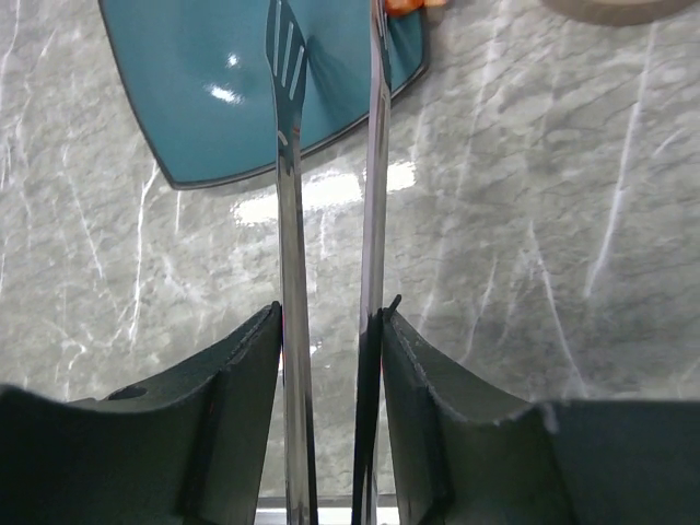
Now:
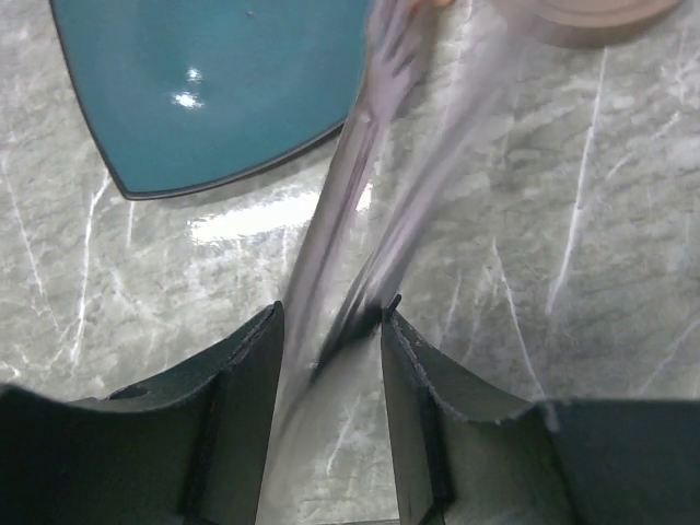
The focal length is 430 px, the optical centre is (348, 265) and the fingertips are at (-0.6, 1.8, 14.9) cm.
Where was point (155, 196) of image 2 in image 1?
[199, 185]
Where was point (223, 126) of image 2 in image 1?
[262, 116]
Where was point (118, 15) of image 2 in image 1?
[161, 12]
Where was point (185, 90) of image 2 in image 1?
[225, 81]
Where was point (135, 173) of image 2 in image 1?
[180, 163]
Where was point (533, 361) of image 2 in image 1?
[570, 344]
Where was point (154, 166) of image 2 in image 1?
[198, 157]
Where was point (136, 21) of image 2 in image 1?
[177, 16]
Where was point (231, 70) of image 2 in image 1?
[268, 60]
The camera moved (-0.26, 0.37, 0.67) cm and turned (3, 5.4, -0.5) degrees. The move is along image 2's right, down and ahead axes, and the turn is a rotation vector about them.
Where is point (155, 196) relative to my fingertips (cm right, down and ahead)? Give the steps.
Match in image 1: (199, 185)
Lens distortion: small
With the camera's turn undone = (199, 185) rotated by (-3, -5.4, 0.5) degrees = (154, 204)
Parallax in y = 204 - 196 = 8 px, too small to triangulate
Estimated depth ~ 24.1 cm
Right of the camera = (x - centre x) * depth / focal length = (155 - 348) * 24.1 / 430 = -10.8 cm
Down from the camera = (y - centre y) * depth / focal length = (196 - 265) * 24.1 / 430 = -3.9 cm
Offset = (right, down, depth) - fingertips = (-10.8, -3.9, 24.1) - (-0.6, 1.8, 14.9) = (-10.2, -5.7, 9.2) cm
Between the fingers? no
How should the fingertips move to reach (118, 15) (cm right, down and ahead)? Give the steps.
Match in image 1: (161, 12)
Lens distortion: small, but the shift is too small to rely on once the turn is undone
Estimated depth ~ 24.8 cm
Right of the camera ~ -13.5 cm
Down from the camera ~ -14.6 cm
Offset = (right, down, depth) - fingertips = (-13.5, -14.6, 24.8) - (-0.6, 1.8, 14.9) = (-12.9, -16.4, 9.9) cm
Between the fingers? no
